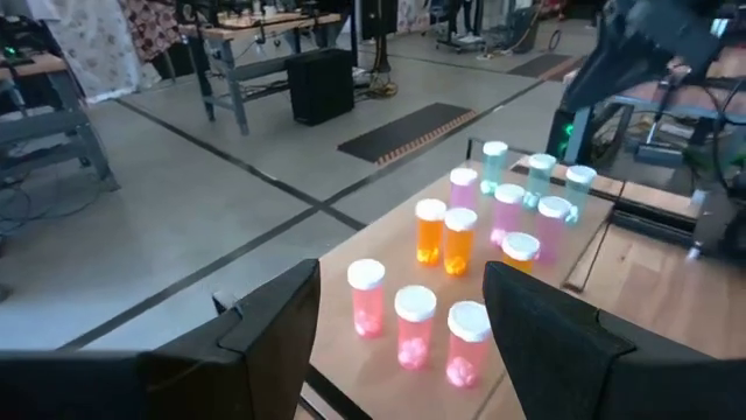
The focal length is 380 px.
Estimate the pale pink bottle located at 470,330's real width, not how big it looks in the image. Roughly is fine. -> 1 inch
Check whether the cap located at 366,270 measures more than 0.5 inches from side to side. Return a boolean. -> True
Let me know the depth of the pale pink bottle located at 470,330. Roughly is fine. -> 9 inches
